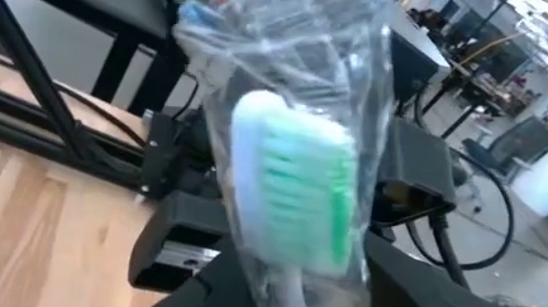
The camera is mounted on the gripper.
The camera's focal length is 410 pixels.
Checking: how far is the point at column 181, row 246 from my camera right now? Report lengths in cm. 16.1 centimetres.
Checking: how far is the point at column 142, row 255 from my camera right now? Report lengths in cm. 16.4 centimetres.
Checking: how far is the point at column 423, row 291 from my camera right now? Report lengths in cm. 6.9 centimetres.
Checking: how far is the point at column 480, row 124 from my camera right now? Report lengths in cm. 511.3 centimetres.
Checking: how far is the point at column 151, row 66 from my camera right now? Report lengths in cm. 91.2 centimetres.
